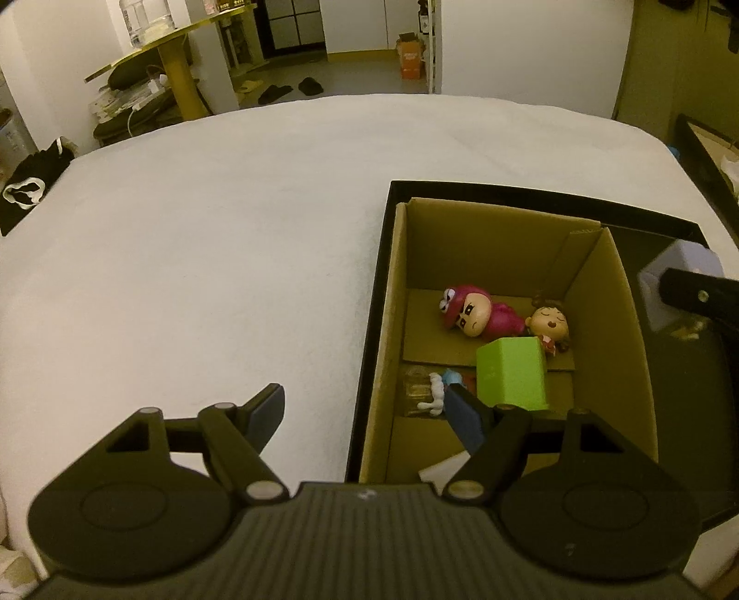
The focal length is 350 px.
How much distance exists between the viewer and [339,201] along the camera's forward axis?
383 millimetres

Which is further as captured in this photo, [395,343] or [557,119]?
[557,119]

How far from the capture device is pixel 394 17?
5.869 feet

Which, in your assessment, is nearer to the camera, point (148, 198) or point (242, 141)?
point (148, 198)

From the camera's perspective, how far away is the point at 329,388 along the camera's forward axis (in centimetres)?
25.6

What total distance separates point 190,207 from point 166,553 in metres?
0.47

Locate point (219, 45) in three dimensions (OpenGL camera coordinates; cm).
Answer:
(-75.6, 136.8, -126.6)

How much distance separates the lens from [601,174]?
1.290 ft

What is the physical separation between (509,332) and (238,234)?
0.30 meters

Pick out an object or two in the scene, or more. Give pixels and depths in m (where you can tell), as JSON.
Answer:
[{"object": "brown-haired doll", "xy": [551, 323], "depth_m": 0.219}, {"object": "black tray", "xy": [669, 222]}, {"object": "white bed", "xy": [208, 259], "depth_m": 0.351}, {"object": "open cardboard box", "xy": [595, 296], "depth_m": 0.205}, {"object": "pink figurine", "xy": [475, 314], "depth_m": 0.230}, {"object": "green block", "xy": [510, 372], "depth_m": 0.191}]

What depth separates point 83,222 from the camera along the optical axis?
460mm

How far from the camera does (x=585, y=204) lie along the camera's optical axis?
30.6 centimetres

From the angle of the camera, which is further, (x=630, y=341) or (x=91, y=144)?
(x=91, y=144)

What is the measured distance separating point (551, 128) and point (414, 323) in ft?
1.58

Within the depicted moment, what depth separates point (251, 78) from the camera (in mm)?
2106

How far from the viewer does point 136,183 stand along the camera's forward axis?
1.622 feet

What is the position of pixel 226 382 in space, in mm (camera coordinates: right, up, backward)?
(-116, -60, -265)

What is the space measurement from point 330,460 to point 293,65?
2.86 meters
